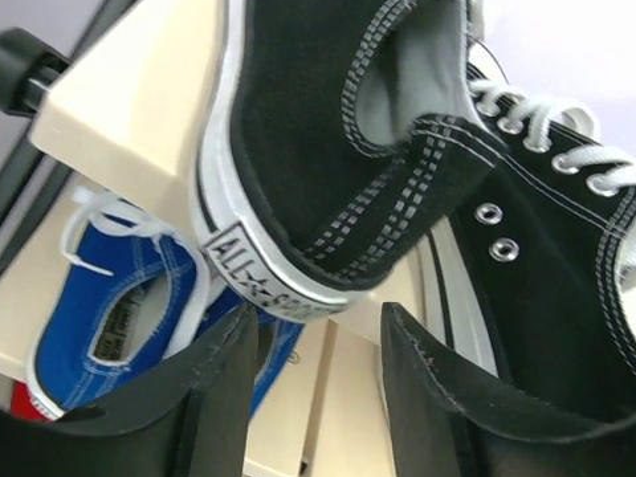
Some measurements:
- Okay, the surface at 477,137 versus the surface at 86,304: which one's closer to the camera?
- the surface at 477,137
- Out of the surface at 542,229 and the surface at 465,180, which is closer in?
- the surface at 465,180
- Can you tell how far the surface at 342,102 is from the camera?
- 14.7 cm
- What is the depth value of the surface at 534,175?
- 18.3 cm
